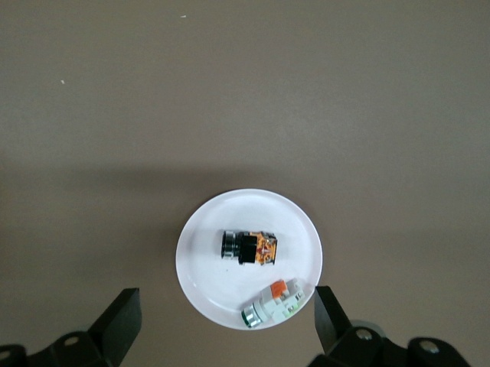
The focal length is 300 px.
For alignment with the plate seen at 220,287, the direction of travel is left.
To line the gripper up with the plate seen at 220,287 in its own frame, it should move 2.2 centimetres to the left and 10.1 centimetres down.
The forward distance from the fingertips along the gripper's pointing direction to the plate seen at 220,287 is 21.6 centimetres.
